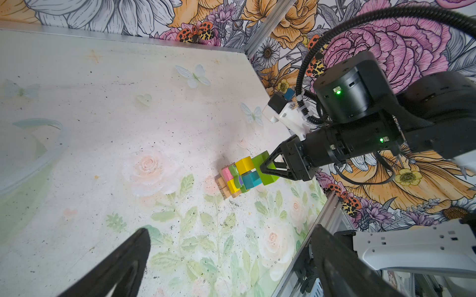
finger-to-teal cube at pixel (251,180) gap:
29 cm.
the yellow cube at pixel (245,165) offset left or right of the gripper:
3 cm right.
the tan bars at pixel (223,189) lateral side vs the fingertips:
Left.
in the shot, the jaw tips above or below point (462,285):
Above.
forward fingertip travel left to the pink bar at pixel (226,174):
27 cm.
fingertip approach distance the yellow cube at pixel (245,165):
26 cm.
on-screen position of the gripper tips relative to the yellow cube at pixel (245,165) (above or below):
Below.
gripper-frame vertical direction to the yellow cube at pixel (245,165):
Down.
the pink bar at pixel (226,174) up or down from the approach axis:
Down.
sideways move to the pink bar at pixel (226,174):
1 cm left.
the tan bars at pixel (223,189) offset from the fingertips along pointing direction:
27 cm.
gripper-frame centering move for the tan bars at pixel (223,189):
2 cm left, 20 cm down.
